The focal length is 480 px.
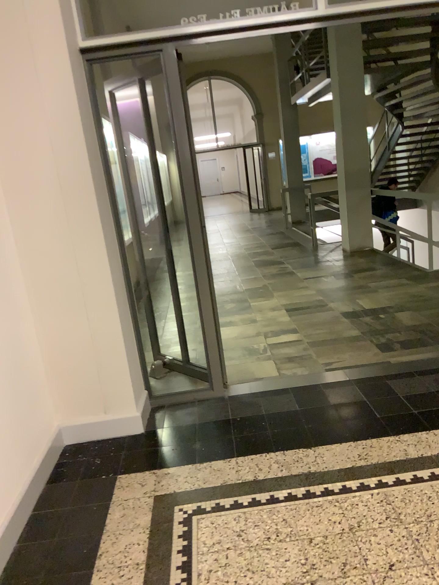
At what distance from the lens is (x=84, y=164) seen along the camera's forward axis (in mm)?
2504

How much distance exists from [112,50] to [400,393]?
2541 millimetres

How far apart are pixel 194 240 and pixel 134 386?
93 centimetres

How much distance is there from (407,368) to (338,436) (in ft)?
3.07

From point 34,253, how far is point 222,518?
1620mm

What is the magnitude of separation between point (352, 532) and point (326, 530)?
10 cm

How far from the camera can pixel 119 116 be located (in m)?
3.38

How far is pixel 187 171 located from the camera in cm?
284

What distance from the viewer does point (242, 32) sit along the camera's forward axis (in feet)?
8.56

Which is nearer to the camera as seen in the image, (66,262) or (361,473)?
(361,473)

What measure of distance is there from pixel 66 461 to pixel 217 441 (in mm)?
823

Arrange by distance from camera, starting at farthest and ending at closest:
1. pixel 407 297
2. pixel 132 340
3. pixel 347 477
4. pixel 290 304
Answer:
pixel 290 304, pixel 407 297, pixel 132 340, pixel 347 477

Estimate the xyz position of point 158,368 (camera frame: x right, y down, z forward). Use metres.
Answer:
(-0.46, 0.62, 3.66)

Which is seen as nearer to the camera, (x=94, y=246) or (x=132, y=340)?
(x=94, y=246)

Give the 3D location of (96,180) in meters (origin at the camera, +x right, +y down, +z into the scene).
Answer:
(-0.64, -0.56, 2.55)

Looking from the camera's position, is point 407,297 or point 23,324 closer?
point 23,324

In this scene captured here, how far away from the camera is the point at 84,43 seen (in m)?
2.55

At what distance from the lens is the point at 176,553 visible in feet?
6.15

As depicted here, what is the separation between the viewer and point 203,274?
304 cm

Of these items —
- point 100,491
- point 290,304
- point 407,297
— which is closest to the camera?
point 100,491

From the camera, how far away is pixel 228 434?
2.68 metres

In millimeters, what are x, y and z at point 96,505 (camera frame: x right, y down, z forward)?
(-564, 1010, 2234)

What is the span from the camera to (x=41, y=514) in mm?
2197
